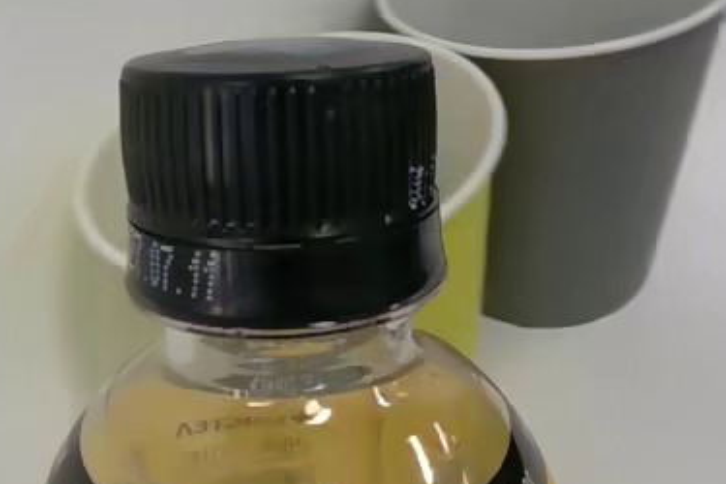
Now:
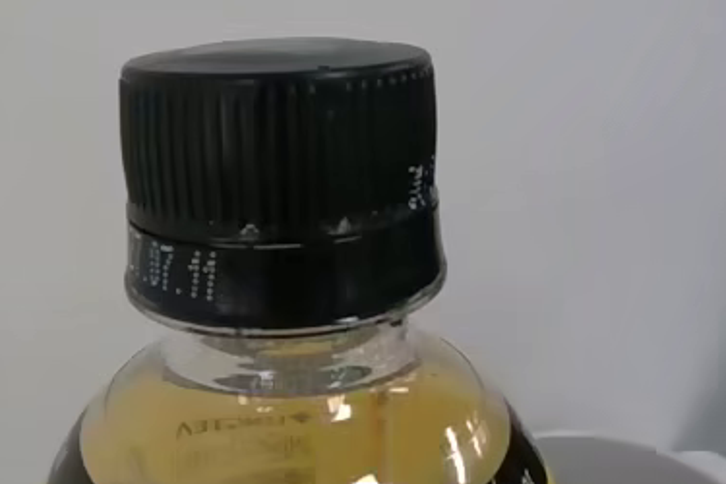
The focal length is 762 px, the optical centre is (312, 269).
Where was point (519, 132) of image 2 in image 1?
out of view
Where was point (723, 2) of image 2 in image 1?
out of view
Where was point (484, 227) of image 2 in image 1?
out of view
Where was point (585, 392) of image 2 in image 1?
out of view
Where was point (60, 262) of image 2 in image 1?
out of view
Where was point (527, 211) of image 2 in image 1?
out of view
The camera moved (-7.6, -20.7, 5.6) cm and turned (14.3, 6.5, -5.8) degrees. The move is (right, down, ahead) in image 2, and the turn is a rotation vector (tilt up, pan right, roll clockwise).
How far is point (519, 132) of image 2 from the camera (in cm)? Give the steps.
Match in image 1: out of view, so can't triangulate
Depth ≈ 41.5 cm
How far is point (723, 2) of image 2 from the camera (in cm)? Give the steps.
Match in image 1: out of view, so can't triangulate
Depth ≈ 50.0 cm
